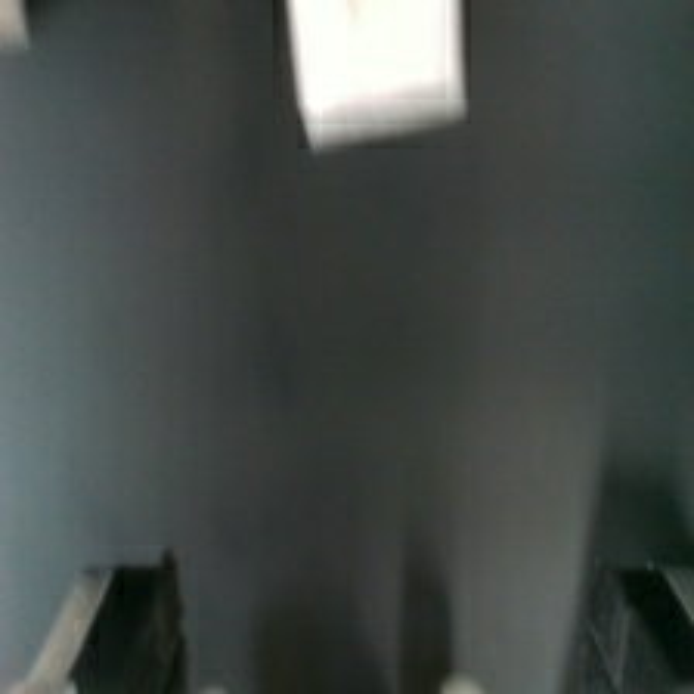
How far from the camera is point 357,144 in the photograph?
12.5cm

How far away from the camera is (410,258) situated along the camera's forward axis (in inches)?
5.13

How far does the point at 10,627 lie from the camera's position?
14.6 centimetres

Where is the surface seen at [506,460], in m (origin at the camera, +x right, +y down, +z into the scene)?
(0.045, 0.019, 0.142)

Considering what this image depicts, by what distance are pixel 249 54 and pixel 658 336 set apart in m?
0.118

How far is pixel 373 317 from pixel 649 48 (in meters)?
0.079

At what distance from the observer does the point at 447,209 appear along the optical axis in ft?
0.421

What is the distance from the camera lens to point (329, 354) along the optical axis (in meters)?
0.134

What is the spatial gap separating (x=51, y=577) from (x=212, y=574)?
47mm

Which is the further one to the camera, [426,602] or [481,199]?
[426,602]

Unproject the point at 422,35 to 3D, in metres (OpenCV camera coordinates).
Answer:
(0.013, -0.032, 0.091)

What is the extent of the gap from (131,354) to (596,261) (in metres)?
0.126

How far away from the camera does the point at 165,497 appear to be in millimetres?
140

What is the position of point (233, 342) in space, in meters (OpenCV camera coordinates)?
(-0.032, 0.000, 0.133)

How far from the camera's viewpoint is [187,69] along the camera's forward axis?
0.394 ft

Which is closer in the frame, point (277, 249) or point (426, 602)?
point (277, 249)

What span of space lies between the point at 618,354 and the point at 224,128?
0.367 feet

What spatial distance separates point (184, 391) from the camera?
135 millimetres

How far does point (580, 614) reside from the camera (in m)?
0.152

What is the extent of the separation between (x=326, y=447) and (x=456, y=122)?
0.200 ft
